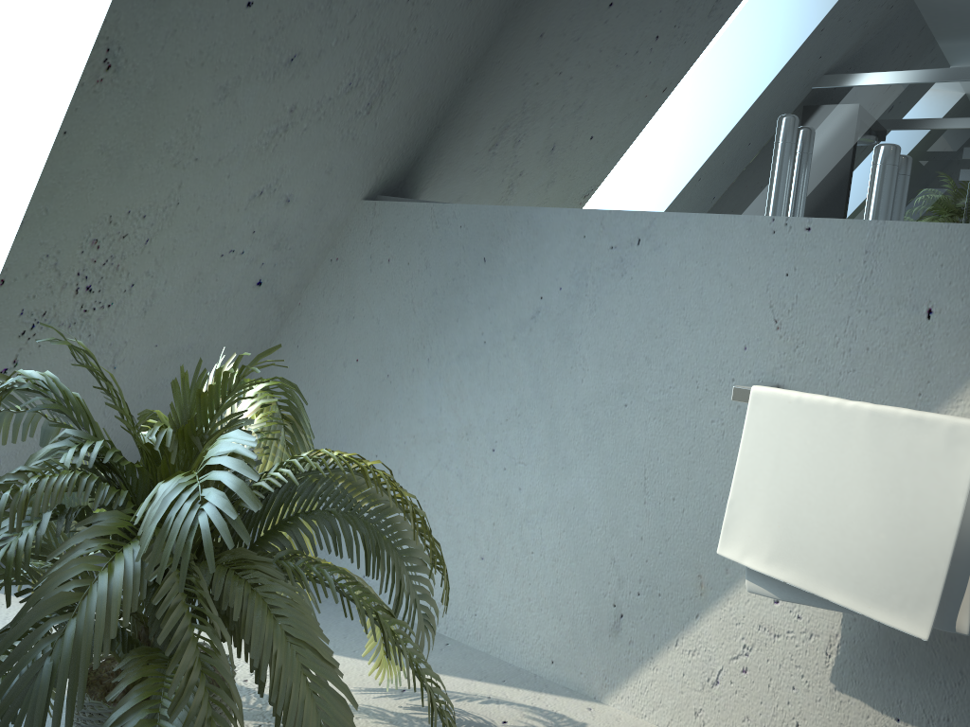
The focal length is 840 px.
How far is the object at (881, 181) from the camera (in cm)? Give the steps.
Opposite edges: (888, 142), (877, 220)
Actual size ≈ 16.4 cm
Size in pixels = √((888 − 877)² + (220 − 142)²) = 79 px
Depth = focal length × actual size / size in pixels = 840 × 16.4 / 79 = 174.4 cm
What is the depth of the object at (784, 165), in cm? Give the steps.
Opposite edges: (789, 114), (775, 216)
Actual size ≈ 23.0 cm
Size in pixels = √((789 − 775)² + (216 − 114)²) = 103 px
Depth = focal length × actual size / size in pixels = 840 × 23.0 / 103 = 187.6 cm
